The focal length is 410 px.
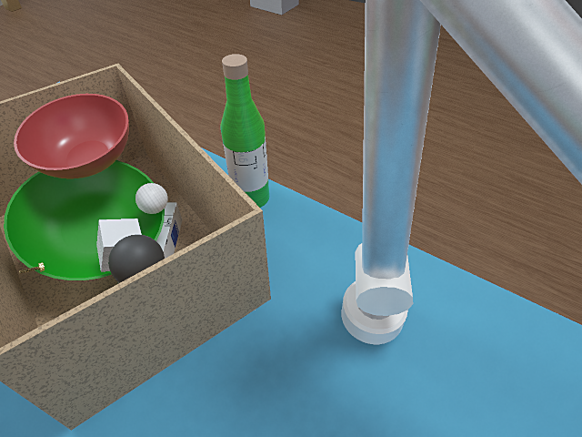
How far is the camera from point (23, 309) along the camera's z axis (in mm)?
493

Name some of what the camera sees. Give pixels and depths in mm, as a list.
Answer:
- bowl (74,136): 571 mm
- ball (151,198): 519 mm

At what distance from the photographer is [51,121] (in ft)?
1.822

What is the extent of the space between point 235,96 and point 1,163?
0.365 meters

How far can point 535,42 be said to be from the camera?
191 millimetres

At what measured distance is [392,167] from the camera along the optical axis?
1.019 feet

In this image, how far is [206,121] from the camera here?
2.000 meters

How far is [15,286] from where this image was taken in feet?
1.699

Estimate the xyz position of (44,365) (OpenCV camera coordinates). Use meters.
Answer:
(-0.212, 0.126, 0.355)

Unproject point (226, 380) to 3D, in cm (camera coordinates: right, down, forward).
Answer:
(-7.3, 18.4, 47.2)

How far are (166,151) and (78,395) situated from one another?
1.103 ft

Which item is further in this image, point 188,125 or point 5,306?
point 188,125

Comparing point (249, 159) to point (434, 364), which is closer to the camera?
point (434, 364)

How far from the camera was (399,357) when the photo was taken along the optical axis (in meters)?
0.487

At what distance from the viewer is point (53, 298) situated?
1.783 feet

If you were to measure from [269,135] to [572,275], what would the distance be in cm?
130.6

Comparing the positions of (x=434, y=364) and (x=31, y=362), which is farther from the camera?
(x=434, y=364)

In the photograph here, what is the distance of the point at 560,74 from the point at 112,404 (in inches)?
19.57
